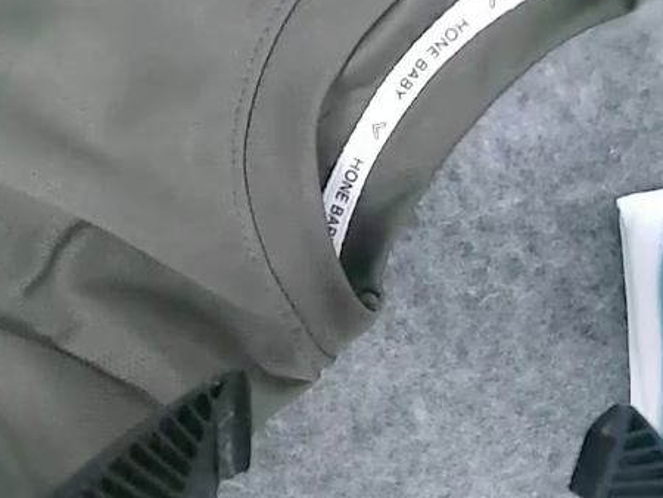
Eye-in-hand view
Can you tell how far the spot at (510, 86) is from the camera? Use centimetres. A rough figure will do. Approximately 19 centimetres.
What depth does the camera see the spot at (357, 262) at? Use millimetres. Close to 195 millimetres.
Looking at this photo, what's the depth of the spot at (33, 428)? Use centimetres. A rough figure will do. 17 centimetres or so.
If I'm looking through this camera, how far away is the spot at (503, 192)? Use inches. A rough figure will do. Approximately 8 inches.
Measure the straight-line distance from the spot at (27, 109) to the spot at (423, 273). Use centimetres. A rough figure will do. Around 12 centimetres.
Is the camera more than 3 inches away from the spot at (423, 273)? yes
